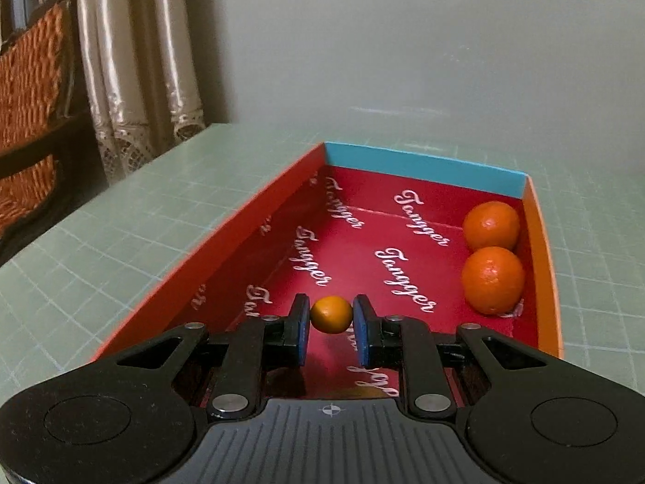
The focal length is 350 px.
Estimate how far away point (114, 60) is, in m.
0.445
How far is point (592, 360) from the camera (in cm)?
15.0
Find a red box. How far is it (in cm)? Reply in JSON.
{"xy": [258, 224], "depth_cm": 21.0}
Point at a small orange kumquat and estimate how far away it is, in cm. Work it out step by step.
Position in the image: (331, 313)
Edge pixels: (331, 295), (331, 333)
Size in pixels = 333 - 295 = 38 px
Real size ~ 1.6 cm
Distance from the camera = focal length * real size / size in pixels = 350 * 1.6 / 38 = 14.7 cm
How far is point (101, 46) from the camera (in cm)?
43.1
